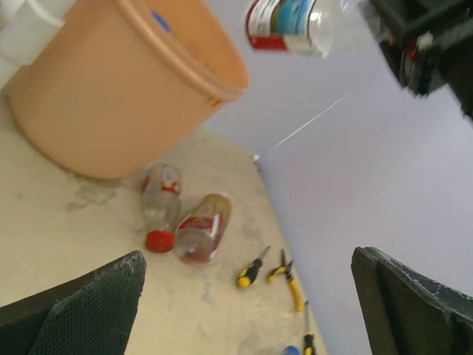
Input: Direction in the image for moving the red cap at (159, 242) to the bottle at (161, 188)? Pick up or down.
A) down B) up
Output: B) up
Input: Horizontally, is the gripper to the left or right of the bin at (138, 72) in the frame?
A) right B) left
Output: A) right
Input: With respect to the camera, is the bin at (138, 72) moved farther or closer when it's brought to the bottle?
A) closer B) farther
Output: B) farther
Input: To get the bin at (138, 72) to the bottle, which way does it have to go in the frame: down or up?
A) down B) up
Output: A) down
